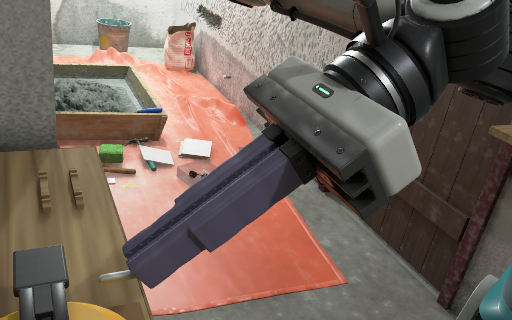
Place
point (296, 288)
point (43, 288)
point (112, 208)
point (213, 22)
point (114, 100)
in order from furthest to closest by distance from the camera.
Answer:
point (213, 22) → point (114, 100) → point (296, 288) → point (112, 208) → point (43, 288)

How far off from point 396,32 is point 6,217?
398 millimetres

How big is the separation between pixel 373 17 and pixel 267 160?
105 millimetres

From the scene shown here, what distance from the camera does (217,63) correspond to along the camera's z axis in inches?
139.64

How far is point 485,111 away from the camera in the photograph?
1522mm

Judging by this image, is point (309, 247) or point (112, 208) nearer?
point (112, 208)

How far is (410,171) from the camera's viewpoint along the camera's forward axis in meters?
0.27

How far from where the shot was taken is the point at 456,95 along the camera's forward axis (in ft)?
5.32

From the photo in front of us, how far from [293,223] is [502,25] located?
5.874 feet

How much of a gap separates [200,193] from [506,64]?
368 millimetres

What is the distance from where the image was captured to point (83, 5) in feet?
13.20

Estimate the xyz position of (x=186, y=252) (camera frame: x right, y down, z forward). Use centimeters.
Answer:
(-4.4, 5.8, 29.0)

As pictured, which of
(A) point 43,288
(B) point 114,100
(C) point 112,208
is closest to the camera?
(A) point 43,288

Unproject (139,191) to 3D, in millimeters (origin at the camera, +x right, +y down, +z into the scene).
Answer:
(-528, 143, 2096)

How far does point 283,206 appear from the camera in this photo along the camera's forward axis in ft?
7.09

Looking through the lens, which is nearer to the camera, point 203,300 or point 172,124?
point 203,300

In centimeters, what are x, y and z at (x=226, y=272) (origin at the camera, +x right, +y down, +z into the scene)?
(-10.8, 41.0, 168.7)

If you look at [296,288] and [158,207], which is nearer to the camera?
[296,288]

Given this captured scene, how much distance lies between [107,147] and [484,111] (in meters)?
1.68

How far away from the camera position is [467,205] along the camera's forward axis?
161.0 cm

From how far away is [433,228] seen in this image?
1.75m

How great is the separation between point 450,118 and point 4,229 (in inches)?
60.77

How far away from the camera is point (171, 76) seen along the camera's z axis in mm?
3708
